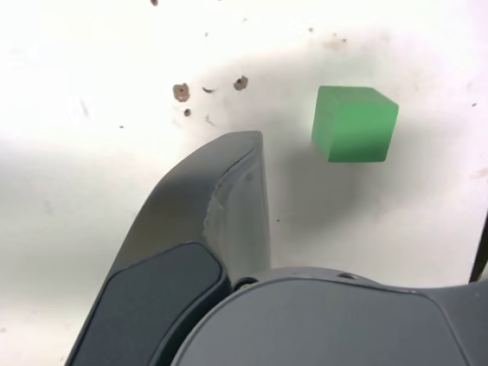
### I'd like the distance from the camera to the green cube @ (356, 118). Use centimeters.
Maybe 20.4 cm.

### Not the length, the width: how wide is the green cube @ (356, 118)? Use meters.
I'd put it at 0.053 m.

